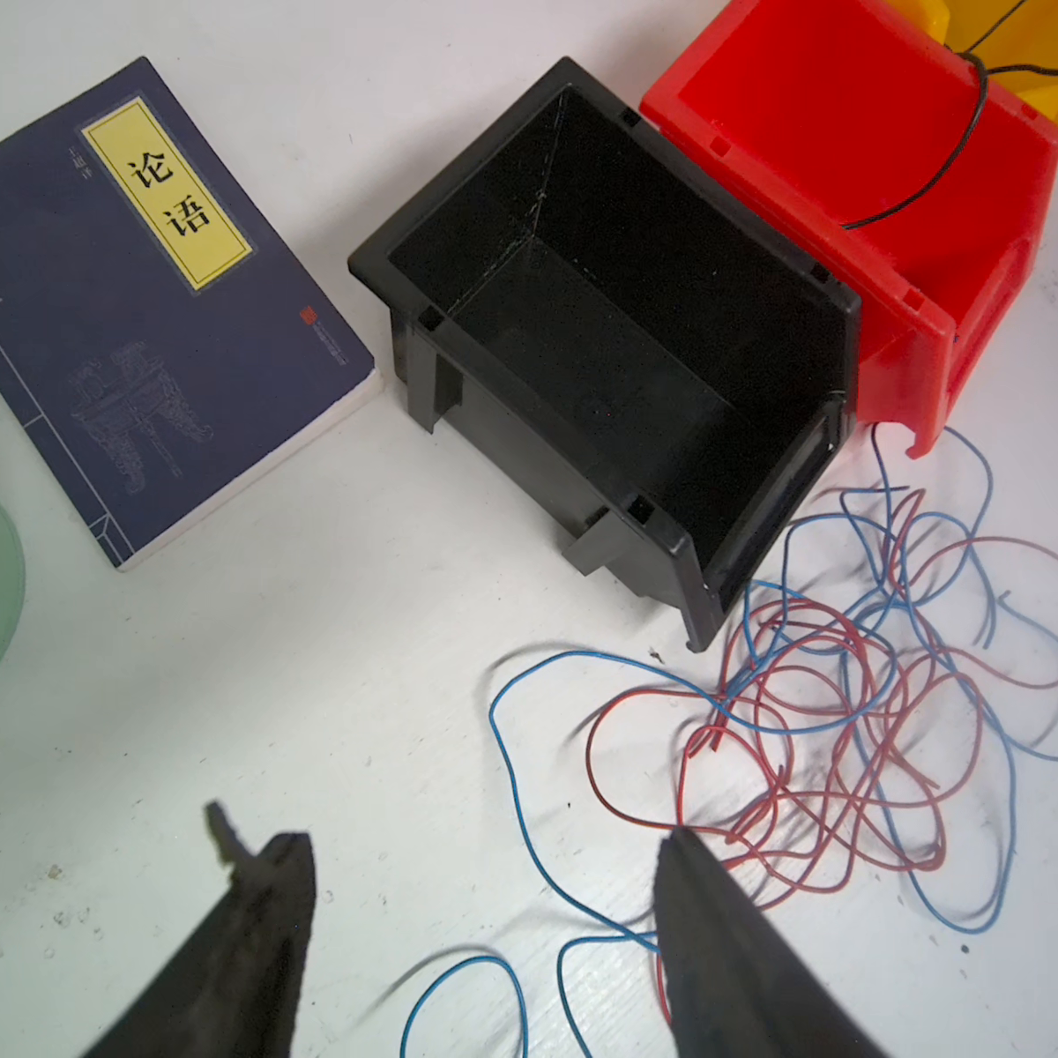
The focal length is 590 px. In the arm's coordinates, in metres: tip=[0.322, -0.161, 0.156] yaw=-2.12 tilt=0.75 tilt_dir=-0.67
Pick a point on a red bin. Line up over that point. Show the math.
Red bin: pixel (812, 100)
Where the gripper would land: (448, 764)
Error right in the image ≈ 0.177 m
Error up in the image ≈ 0.295 m
Image right, in the arm's axes = (cos(yaw), sin(yaw)) = (cos(-2.12), sin(-2.12)) = (-0.522, -0.853)
Image up, in the arm's axes = (-sin(yaw), cos(yaw)) = (0.853, -0.522)
Move = error right × image right + error up × image up = 0.177 × (-0.522, -0.853) + 0.295 × (0.853, -0.522) = (0.159, -0.305) m
New position = tip + move = (0.322, -0.161) + (0.159, -0.305) = (0.481, -0.466) m
Distance to move = √(0.159² + (-0.305)²) = 0.344 m
Already lined up (within 0.02 m)? 0.344 ≥ 0.02, so no
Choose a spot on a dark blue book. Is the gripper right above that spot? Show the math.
Dark blue book: pixel (160, 339)
Where the gripper would land: (448, 764)
Error right in the image ≈ -0.125 m
Error up in the image ≈ 0.159 m
Image right, in the arm's axes = (cos(yaw), sin(yaw)) = (cos(-2.12), sin(-2.12)) = (-0.522, -0.853)
Image up, in the arm's axes = (-sin(yaw), cos(yaw)) = (0.853, -0.522)
Move = error right × image right + error up × image up = -0.125 × (-0.522, -0.853) + 0.159 × (0.853, -0.522) = (0.201, 0.024) m
New position = tip + move = (0.322, -0.161) + (0.201, 0.024) = (0.523, -0.137) m
Distance to move = √(0.201² + 0.024²) = 0.202 m
Lined up (within 0.02 m)? 0.202 ≥ 0.02, so no
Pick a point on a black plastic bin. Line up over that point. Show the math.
Black plastic bin: pixel (618, 328)
Where the gripper would land: (448, 764)
Error right in the image ≈ 0.078 m
Error up in the image ≈ 0.184 m
Image right, in the arm's axes = (cos(yaw), sin(yaw)) = (cos(-2.12), sin(-2.12)) = (-0.522, -0.853)
Image up, in the arm's axes = (-sin(yaw), cos(yaw)) = (0.853, -0.522)
Move = error right × image right + error up × image up = 0.078 × (-0.522, -0.853) + 0.184 × (0.853, -0.522) = (0.116, -0.163) m
New position = tip + move = (0.322, -0.161) + (0.116, -0.163) = (0.438, -0.324) m
Distance to move = √(0.116² + (-0.163)²) = 0.200 m
Already lined up (within 0.02 m)? 0.200 ≥ 0.02, so no
